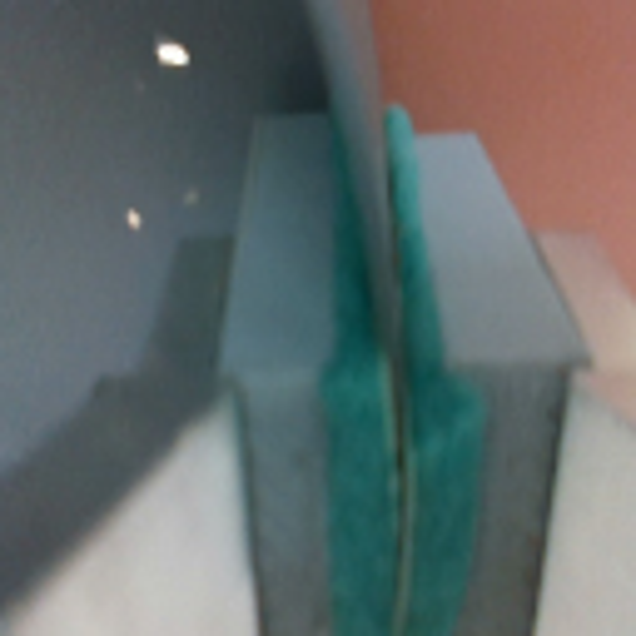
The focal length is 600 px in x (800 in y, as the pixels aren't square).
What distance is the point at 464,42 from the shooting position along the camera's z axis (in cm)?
11.5

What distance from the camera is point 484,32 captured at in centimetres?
11.5

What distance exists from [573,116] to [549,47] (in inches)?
0.48

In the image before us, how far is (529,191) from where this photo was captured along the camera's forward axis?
12.5 centimetres

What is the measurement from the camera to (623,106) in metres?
0.121

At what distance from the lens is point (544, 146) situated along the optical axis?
0.123 meters

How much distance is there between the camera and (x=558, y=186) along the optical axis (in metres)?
0.125

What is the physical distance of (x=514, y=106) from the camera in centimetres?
12.0

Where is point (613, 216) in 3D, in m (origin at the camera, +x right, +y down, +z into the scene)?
(0.062, -0.017, 0.128)

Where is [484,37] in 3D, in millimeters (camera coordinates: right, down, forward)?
(32, -41, 115)

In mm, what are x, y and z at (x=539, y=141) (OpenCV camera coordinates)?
(44, -27, 122)

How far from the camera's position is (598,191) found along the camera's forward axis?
12.6cm

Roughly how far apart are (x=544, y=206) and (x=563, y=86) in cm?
1.8

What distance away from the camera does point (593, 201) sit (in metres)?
0.127
